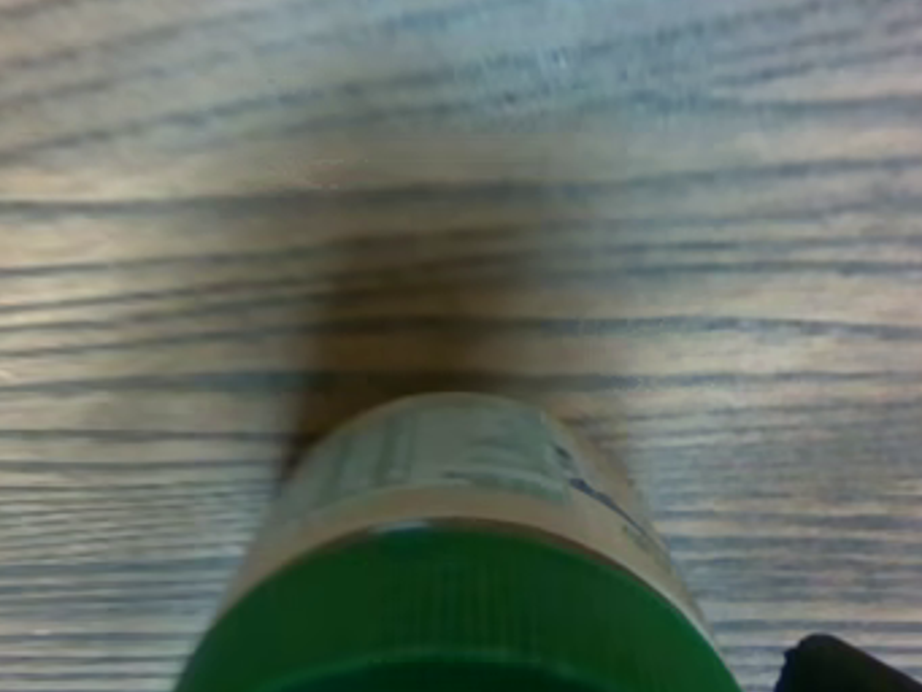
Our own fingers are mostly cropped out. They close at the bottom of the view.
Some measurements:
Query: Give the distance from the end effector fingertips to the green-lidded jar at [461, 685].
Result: 29 mm.
